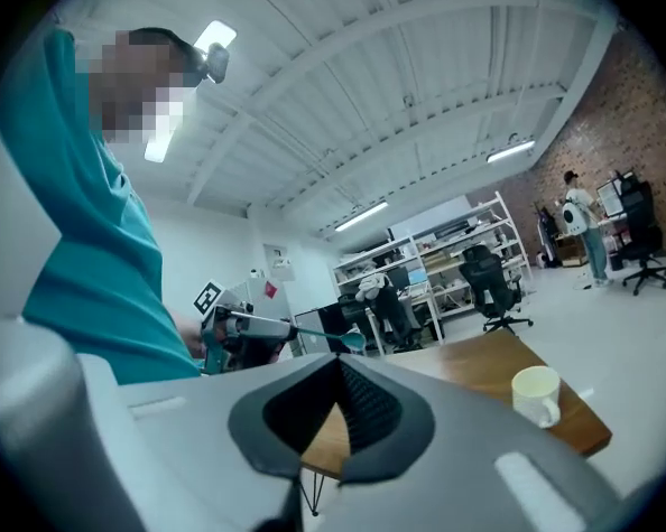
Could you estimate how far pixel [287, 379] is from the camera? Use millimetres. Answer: 70 mm
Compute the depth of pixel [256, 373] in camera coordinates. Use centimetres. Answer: 7.2 cm
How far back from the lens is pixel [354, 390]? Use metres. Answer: 0.086 m
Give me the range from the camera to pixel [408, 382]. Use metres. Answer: 0.066 m
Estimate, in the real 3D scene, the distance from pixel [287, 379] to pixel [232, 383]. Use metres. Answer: 0.025 m
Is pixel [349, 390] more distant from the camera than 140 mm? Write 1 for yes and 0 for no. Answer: 0
